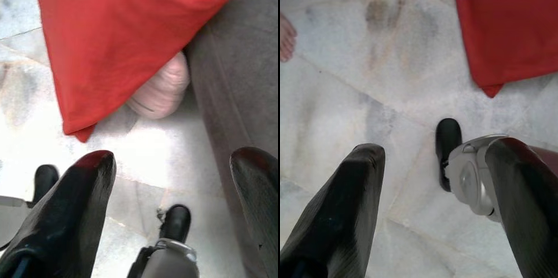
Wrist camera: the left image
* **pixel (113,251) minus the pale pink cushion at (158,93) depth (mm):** 205
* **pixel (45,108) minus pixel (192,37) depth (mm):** 440
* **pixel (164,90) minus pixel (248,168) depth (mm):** 330
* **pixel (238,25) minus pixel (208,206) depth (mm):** -374
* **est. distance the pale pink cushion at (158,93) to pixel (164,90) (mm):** 19
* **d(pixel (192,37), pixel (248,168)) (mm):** 224
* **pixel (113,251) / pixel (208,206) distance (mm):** 286
